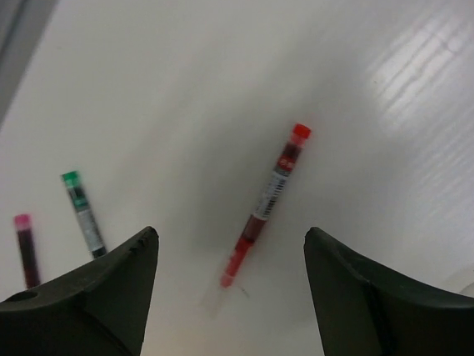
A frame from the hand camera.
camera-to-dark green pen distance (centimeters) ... 23.2
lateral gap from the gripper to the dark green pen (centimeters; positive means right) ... -11.5
